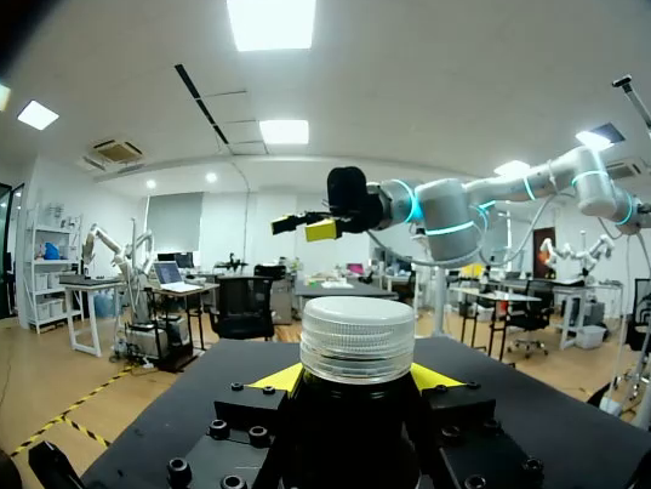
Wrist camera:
I need to know which of pixel 279,228 and pixel 293,305 is farther from the camera. Tell me briefly.
Pixel 293,305 sits farther back.
What's the camera depth reading for pixel 203,194? In cm, please. Tell me briefly.
Looks like 423 cm.
Nearer to camera: pixel 261,115, or pixel 463,217? Tell me briefly.
pixel 463,217
how far away is pixel 474,362 from the camera in this shot
In cm, please. Tell me briefly.
48 cm from the camera.
what is distance between pixel 463,217 and pixel 190,342
In cm, please. Tell me briefly.
Looks like 262 cm.
How far off is pixel 190,342 from whoever took this picture? In cm, please. Tell me briefly.
221 cm.
